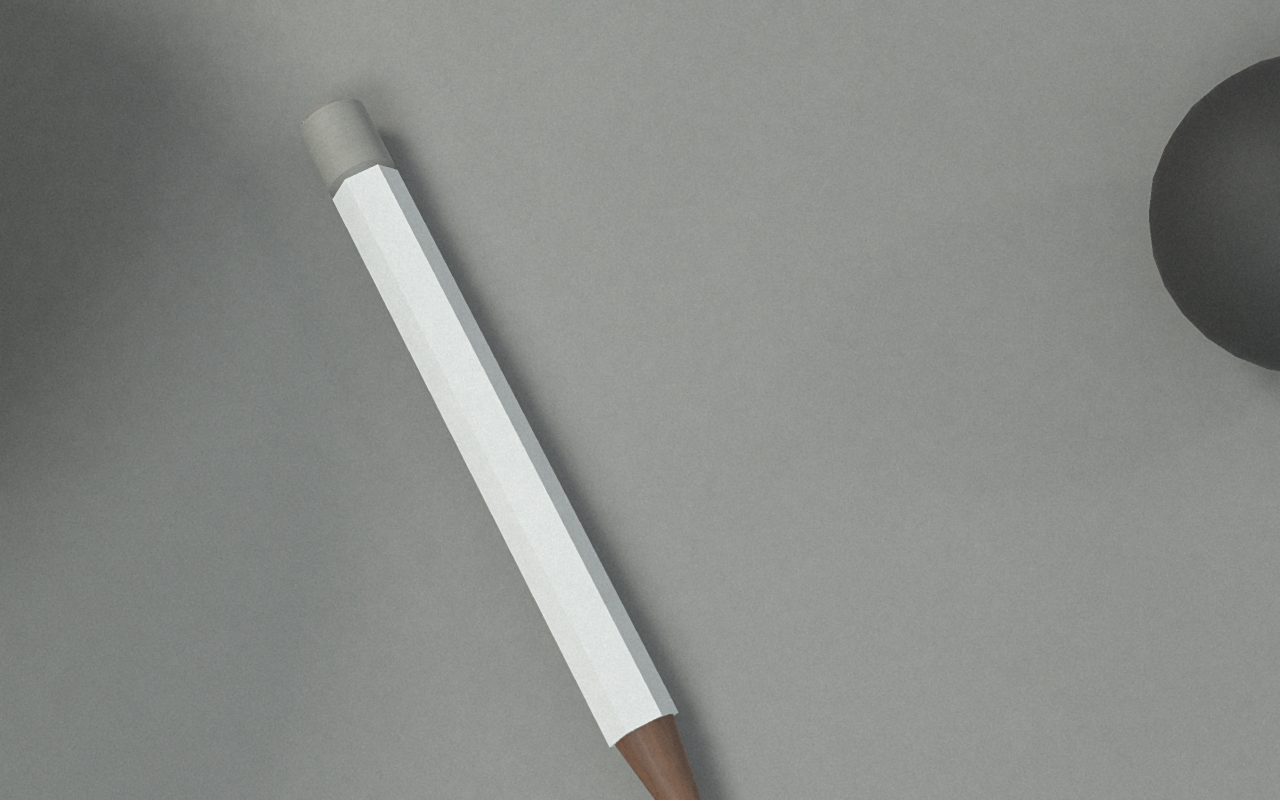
Operator: Distance of pixel (620, 222) from the lens, in centimetres? Roughly is fine.
Robot: 31
Operator: Give me the depth of pixel (1155, 220). Use centimetres. Roughly is fine.
Robot: 29
Operator: I want to know how far pixel (439, 339) is from the camera. Use centimetres. Roughly is fine.
Robot: 30
Operator: Tell me the distance from the viewpoint to pixel (460, 314). Use centimetres. Roughly is fine.
Robot: 30
Operator: does pixel (525, 403) exceed 40 centimeters in distance from the camera
Robot: nope
